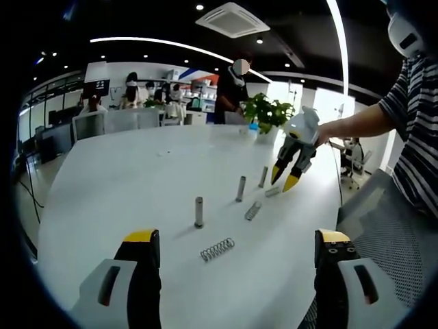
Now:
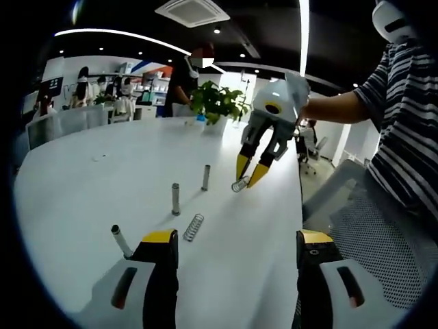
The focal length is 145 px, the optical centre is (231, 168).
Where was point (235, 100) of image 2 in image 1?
[285, 112]
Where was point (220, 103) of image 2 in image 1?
[272, 114]
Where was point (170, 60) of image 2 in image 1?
[216, 69]
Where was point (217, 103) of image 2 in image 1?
[269, 114]
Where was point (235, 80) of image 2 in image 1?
[283, 91]
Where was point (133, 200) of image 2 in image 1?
[199, 190]
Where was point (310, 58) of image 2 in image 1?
[352, 67]
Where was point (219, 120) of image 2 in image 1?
[271, 130]
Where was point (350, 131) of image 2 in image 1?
[393, 143]
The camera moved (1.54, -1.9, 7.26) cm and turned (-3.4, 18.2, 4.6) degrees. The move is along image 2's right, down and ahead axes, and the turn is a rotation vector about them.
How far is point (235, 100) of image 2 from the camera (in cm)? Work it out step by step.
Match in image 1: (285, 112)
Lens distortion: too large to triangulate
Depth by eye ≈ 74.4 cm
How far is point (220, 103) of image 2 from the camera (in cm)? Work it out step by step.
Match in image 1: (272, 114)
Lens distortion: too large to triangulate
Depth by eye ≈ 74.8 cm
